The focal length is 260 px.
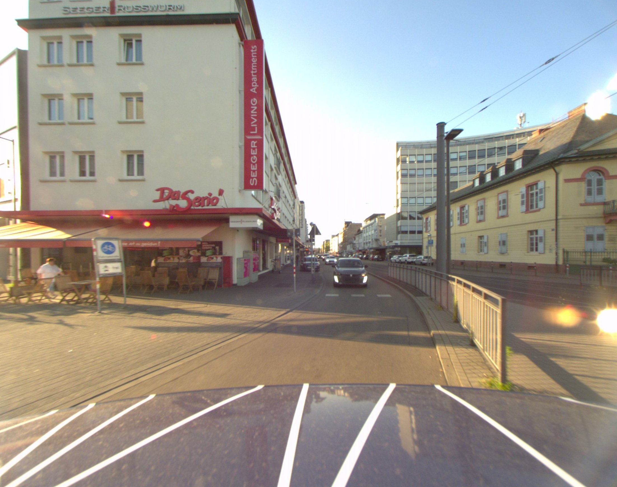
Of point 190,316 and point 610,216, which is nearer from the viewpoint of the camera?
point 190,316

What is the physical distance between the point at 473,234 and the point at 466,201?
4572mm

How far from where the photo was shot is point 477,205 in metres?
30.6

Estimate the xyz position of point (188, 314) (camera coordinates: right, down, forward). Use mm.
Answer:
(-3522, 2095, 7385)

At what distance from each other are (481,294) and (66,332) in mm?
13562

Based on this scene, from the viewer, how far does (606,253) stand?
19269 mm

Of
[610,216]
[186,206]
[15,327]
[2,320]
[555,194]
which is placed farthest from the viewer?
[555,194]

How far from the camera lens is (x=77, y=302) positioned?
861 cm

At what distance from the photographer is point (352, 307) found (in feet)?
27.7

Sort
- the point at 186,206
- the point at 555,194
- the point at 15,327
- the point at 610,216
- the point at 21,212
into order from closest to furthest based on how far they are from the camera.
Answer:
the point at 15,327 → the point at 186,206 → the point at 21,212 → the point at 610,216 → the point at 555,194

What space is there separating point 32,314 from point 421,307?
468 inches

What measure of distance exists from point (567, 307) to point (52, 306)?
1681cm

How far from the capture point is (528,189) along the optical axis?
23.5m

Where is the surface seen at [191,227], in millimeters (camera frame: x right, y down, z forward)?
(-5215, -676, 11326)

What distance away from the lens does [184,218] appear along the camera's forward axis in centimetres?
1130

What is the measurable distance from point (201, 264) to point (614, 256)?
93.6 feet

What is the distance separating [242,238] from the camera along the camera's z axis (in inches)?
531

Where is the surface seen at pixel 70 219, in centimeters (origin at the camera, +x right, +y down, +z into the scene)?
(-1060, -105, 1135)

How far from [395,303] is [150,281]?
9516 mm

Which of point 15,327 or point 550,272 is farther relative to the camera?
point 550,272

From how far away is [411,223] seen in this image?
5848 cm

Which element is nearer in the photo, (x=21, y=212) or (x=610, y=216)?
(x=21, y=212)

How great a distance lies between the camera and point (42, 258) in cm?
1261
